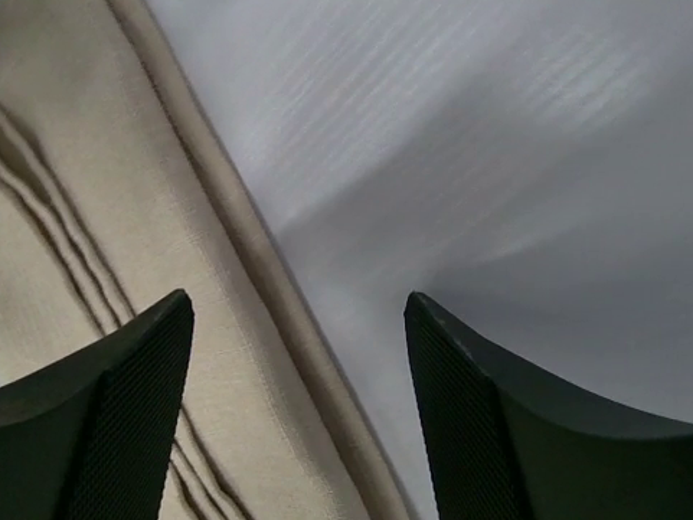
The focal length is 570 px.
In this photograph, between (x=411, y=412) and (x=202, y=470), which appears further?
(x=202, y=470)

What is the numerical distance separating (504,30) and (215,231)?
100 millimetres

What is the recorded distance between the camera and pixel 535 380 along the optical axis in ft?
0.293

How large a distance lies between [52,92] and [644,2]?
0.179 metres

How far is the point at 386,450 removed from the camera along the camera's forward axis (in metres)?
0.175

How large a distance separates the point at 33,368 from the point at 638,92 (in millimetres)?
236

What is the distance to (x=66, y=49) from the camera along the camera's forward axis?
0.588 ft

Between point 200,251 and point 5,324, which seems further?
point 5,324

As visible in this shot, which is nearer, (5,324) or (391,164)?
(391,164)

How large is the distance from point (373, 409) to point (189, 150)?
0.098 metres

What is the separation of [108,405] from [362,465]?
11.3 centimetres

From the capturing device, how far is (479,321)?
0.148m

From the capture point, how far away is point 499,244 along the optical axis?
14.0 cm

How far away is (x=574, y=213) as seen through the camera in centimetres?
13.0

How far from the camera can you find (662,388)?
0.133m

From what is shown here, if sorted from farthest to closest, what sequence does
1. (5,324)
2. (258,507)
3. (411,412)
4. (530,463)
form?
(5,324)
(258,507)
(411,412)
(530,463)

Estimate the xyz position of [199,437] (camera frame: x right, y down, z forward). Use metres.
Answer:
(-0.053, 0.064, 0.202)

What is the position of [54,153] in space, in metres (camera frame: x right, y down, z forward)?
(-0.107, -0.039, 0.197)

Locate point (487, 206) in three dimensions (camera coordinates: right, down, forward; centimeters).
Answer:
(3.4, -1.3, 13.8)

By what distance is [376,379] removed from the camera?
0.168 meters

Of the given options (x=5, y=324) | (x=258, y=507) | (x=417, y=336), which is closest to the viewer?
(x=417, y=336)

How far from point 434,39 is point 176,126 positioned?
3.37 inches

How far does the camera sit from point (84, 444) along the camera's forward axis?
73 mm
